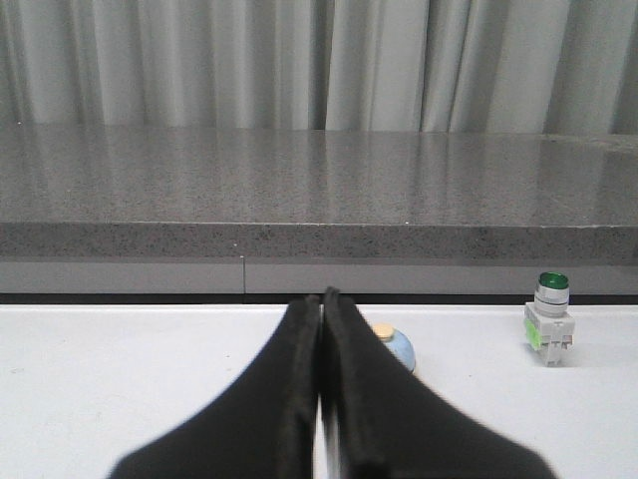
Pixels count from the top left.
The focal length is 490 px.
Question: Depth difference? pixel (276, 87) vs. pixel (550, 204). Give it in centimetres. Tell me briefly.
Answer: Pixel (276, 87) sits 50.3 centimetres further back.

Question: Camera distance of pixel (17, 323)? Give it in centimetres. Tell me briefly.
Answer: Roughly 51.0 centimetres from the viewpoint.

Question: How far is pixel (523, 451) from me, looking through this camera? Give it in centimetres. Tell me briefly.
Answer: 6.0 centimetres, roughly.

